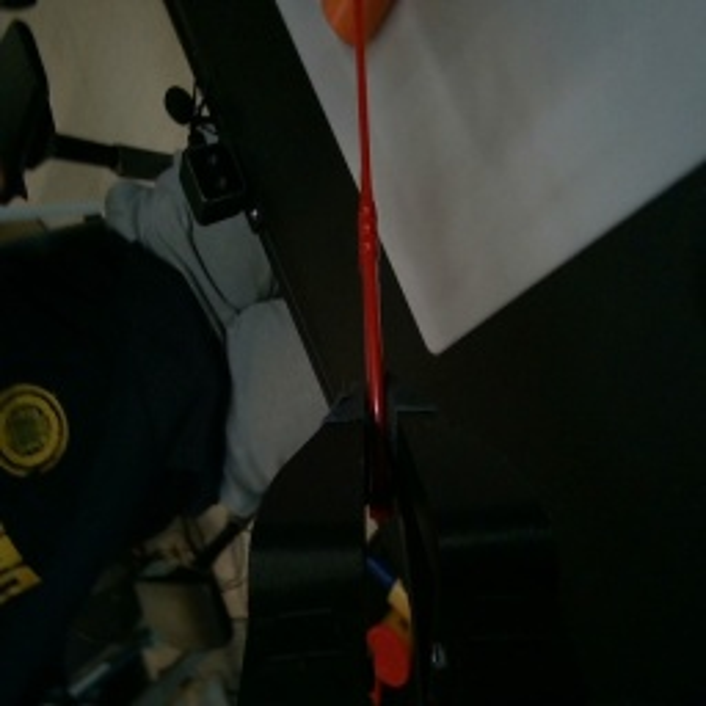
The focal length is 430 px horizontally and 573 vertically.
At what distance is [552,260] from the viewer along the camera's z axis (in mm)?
240

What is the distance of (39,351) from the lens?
1.514 feet

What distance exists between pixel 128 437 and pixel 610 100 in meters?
0.513

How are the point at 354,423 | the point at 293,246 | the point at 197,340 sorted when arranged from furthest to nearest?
the point at 197,340, the point at 293,246, the point at 354,423

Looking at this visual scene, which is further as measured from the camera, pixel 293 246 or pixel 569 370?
pixel 293 246

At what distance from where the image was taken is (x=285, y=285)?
0.369 metres

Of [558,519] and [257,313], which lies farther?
[257,313]

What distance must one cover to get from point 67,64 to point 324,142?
5.828 ft

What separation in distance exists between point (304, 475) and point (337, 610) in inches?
0.85

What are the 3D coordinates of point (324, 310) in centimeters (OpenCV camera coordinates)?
(-2.5, -2.4, 34.8)

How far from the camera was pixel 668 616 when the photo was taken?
0.772ft

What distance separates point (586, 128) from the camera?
0.219 meters

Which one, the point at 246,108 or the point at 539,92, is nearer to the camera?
the point at 539,92

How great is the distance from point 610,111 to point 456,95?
8.3cm

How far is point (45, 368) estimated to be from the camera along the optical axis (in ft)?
1.512

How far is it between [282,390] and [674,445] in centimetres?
40.7

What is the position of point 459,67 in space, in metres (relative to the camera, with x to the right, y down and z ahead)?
(0.061, -0.124, 0.252)

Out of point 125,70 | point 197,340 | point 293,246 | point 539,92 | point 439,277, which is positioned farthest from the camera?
point 125,70

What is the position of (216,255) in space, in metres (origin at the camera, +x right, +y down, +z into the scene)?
(-0.178, -0.092, 0.556)

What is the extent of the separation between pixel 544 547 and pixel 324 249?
0.284 metres

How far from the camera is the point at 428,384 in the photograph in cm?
30.1

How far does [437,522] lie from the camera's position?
0.242ft

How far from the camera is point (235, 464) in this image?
23.17 inches
